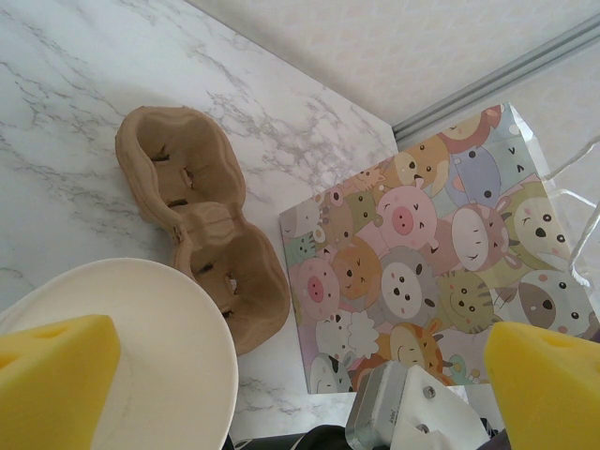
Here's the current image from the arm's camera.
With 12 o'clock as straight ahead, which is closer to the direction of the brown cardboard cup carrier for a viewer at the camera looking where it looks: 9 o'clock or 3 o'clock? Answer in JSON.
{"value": "9 o'clock"}
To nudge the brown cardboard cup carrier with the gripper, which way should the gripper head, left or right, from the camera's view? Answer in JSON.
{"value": "left"}
